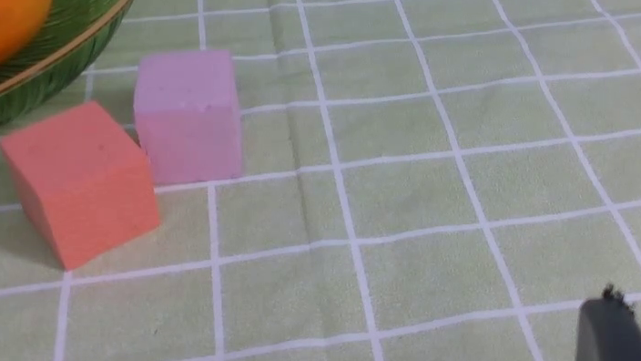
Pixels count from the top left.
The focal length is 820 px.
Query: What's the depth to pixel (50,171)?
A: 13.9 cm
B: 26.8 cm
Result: B: 26.8 cm
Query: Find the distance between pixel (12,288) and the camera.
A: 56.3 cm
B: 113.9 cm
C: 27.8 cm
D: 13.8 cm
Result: C: 27.8 cm
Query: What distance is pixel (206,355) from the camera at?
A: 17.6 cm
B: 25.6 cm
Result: B: 25.6 cm
